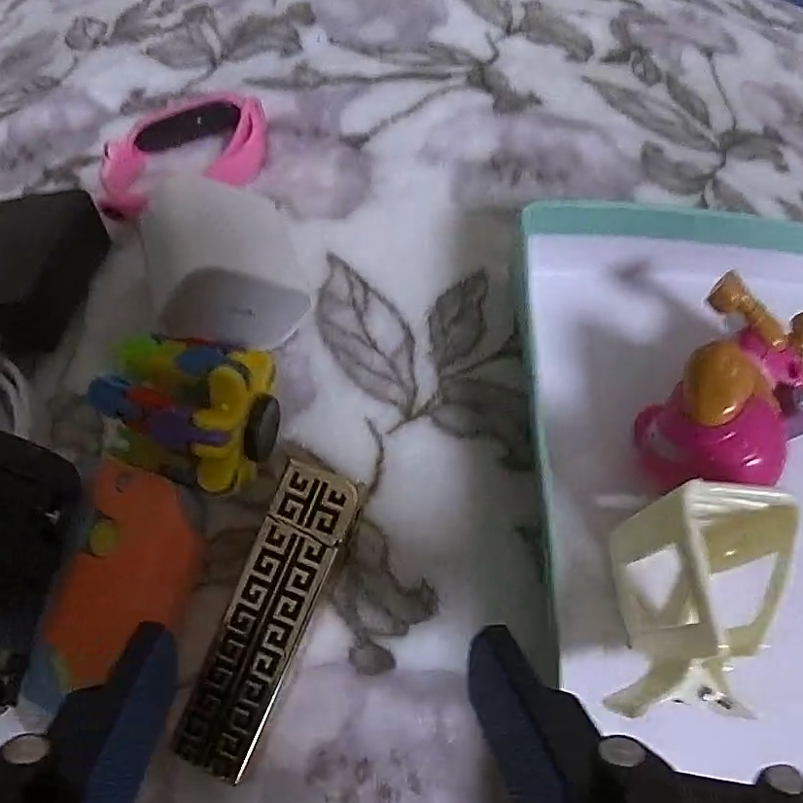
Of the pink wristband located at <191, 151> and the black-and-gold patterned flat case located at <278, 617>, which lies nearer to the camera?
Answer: black-and-gold patterned flat case
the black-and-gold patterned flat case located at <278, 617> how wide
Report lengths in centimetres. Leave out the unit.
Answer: 2.0
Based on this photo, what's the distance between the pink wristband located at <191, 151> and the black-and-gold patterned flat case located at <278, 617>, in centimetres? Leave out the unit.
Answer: 17.4
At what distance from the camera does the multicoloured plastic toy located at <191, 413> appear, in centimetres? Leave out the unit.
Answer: 13.4
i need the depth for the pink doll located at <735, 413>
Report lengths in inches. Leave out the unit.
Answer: 4.3
